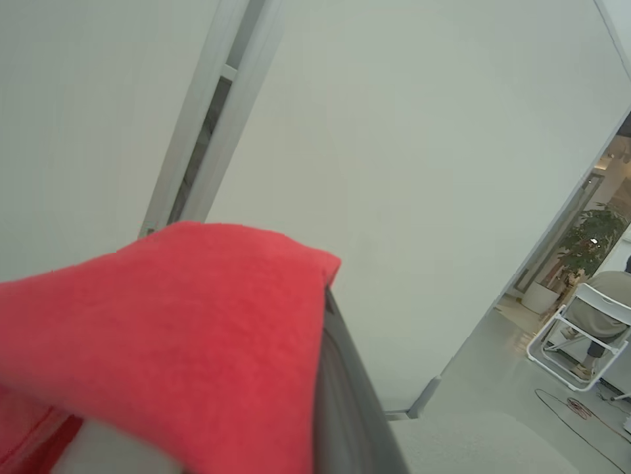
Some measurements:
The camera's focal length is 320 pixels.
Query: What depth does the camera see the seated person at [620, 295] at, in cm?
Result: 232 centimeters
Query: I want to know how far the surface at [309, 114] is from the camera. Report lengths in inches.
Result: 20 inches
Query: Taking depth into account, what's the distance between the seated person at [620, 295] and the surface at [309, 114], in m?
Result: 2.83 meters
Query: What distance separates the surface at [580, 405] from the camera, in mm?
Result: 2286 millimeters
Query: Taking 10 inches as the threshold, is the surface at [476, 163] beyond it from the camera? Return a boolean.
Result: true
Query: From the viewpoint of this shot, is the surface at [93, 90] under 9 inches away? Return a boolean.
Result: false
